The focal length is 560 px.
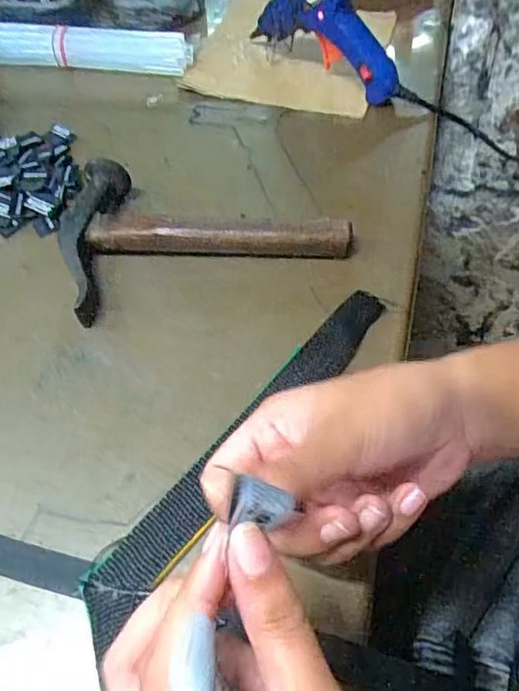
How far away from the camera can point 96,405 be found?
31.8cm

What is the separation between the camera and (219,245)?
0.361 metres

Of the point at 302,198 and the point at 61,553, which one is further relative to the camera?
the point at 302,198

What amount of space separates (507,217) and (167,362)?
40.2 cm

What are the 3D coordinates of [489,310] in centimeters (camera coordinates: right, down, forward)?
(27.5, -4.2, 67.2)

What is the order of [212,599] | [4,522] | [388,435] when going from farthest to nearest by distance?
1. [4,522]
2. [388,435]
3. [212,599]

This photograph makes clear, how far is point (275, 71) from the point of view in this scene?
1.578ft

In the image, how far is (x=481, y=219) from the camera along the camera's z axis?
22.58 inches

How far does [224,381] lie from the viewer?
320 millimetres

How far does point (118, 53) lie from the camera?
488 millimetres

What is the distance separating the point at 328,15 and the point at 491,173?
0.690 ft

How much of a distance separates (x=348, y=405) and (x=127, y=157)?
0.294 m

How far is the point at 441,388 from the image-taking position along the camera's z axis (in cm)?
22.8

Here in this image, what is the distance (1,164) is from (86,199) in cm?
9.9

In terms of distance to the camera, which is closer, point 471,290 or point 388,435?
point 388,435

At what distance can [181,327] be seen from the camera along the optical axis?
34.5 centimetres

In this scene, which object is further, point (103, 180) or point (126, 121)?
point (126, 121)

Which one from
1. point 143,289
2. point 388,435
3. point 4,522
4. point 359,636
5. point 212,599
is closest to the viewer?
point 212,599

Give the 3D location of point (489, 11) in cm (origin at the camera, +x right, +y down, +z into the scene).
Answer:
(19.3, -27.9, 46.9)

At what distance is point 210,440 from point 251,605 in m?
0.139

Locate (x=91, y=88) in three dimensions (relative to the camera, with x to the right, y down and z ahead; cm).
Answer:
(-14.8, -22.7, 49.2)

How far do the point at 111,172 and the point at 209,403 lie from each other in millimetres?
179

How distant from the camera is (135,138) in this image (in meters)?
0.445
